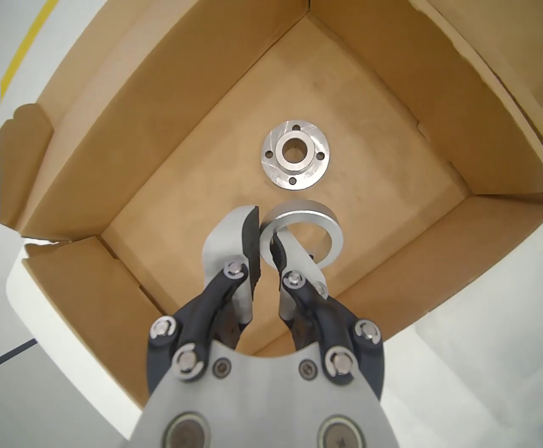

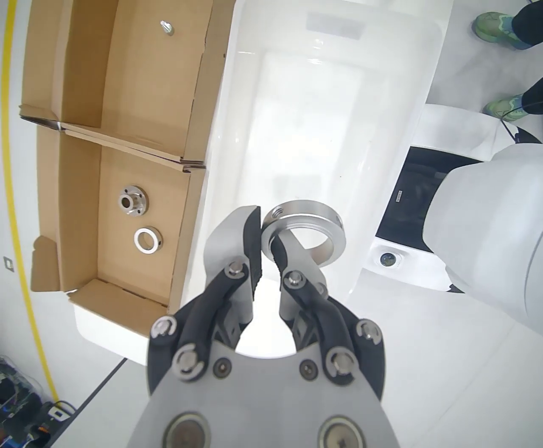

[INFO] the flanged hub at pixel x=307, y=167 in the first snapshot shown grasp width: 5.6 centimeters.
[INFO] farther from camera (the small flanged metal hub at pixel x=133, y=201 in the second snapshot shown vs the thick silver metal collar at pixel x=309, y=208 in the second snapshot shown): The small flanged metal hub.
